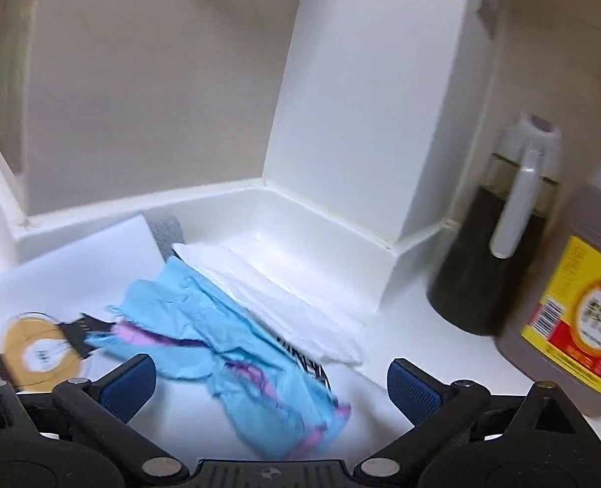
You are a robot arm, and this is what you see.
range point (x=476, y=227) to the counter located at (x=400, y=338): 0.12 m
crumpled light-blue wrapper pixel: (x=226, y=363)
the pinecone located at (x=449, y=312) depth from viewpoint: Not in view
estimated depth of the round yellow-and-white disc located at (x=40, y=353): 0.16 m
